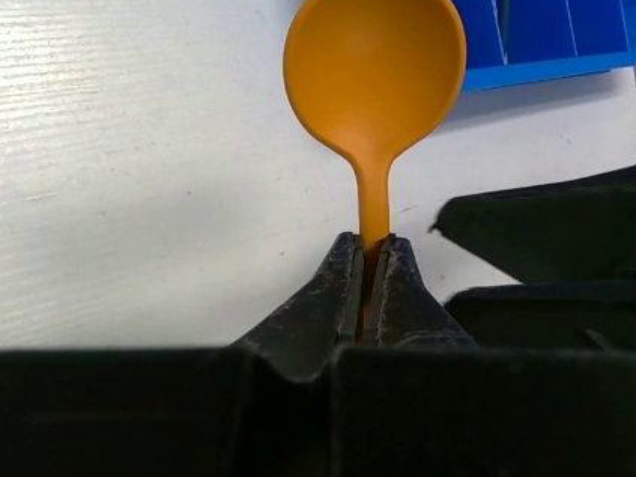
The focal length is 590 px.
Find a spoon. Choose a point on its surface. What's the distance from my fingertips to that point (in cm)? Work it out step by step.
Where the fingertips would meet: pixel (376, 249), depth ~ 14.9 cm
Spoon: pixel (375, 59), depth ~ 13.5 cm
Forward = object depth - fingertip depth = 13.5 - 14.9 = -1.4 cm
Right of the fingertips ~ 0.0 cm
Down from the fingertips ~ -4.5 cm
Straight-line distance = sqrt(forward**2 + right**2 + down**2) = sqrt((-1.4)**2 + 0.0**2 + (-4.5)**2) = 4.7 cm
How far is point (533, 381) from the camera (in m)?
0.033
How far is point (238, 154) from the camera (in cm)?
29.2
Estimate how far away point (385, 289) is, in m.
0.104
